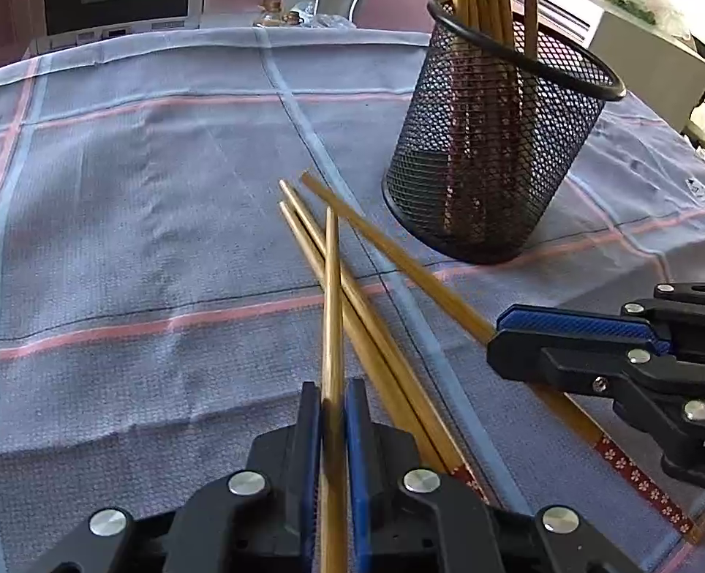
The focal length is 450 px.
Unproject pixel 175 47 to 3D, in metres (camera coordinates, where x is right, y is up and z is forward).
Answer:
(-0.120, 0.164, 0.262)

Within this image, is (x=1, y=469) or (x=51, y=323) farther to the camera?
(x=51, y=323)

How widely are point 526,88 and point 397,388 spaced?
113mm

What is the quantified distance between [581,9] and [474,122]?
689 millimetres

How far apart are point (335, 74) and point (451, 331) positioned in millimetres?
210

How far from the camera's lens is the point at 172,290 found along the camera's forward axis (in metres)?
0.155

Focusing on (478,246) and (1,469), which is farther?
(478,246)

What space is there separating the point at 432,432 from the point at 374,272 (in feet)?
0.235

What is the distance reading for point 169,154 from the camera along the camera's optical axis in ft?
0.664

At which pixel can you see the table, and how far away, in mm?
(107, 246), 159 mm

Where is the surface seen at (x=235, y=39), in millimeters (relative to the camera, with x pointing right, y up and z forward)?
(-83, 179, 284)

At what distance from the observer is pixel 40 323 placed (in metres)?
0.132

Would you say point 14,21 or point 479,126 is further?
point 14,21

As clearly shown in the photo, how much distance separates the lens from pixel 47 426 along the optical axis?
0.111 m

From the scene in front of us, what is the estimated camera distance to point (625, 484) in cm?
14.2

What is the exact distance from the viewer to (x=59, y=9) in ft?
5.055

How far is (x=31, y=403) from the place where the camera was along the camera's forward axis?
0.113 meters

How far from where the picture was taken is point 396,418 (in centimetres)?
14.0
